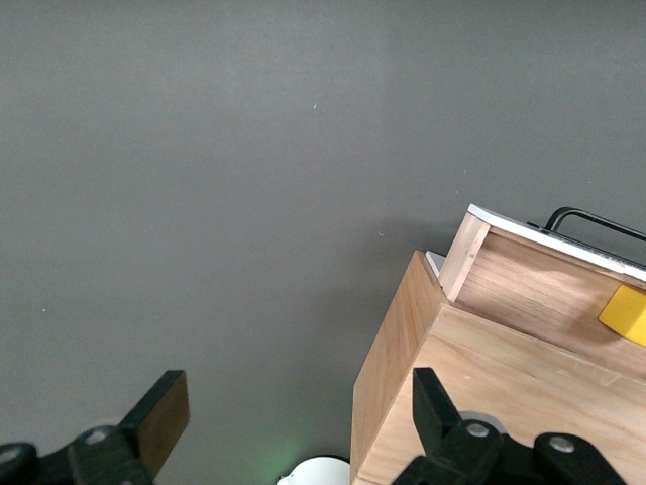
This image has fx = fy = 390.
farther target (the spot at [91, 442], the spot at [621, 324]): The spot at [621, 324]
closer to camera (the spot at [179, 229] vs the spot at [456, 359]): The spot at [456, 359]
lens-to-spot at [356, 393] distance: 616 millimeters
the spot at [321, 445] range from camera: 697 millimeters
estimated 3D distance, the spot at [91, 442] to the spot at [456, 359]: 355 millimeters
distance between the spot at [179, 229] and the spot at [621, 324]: 595 millimeters
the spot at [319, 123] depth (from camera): 553 millimeters
